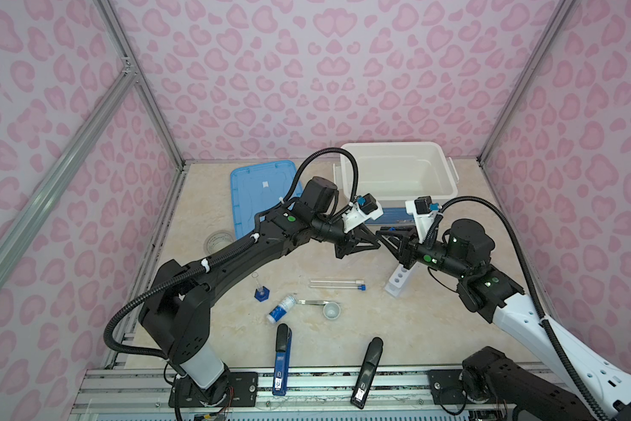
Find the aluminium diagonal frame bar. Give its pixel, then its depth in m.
(127, 80), 0.891 m
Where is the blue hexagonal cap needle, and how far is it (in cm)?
(261, 293), 89.2 cm
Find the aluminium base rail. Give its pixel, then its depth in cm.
(405, 391), 74.9 cm
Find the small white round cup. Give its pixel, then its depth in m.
(331, 310), 0.856 m
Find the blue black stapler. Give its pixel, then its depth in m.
(283, 346), 0.766 m
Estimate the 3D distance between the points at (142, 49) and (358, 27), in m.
0.63
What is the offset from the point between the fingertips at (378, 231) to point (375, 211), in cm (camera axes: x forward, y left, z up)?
-7.2, 2.0, 5.1
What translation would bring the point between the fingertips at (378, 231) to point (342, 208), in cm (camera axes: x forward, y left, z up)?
-8.4, 9.0, 5.9
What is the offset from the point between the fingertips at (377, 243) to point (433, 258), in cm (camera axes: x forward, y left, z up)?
-9.9, -9.3, -1.3
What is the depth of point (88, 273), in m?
0.80
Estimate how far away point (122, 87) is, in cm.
86.8
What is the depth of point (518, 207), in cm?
107.8
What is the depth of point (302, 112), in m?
1.10
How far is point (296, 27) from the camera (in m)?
0.90
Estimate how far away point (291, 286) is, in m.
0.91
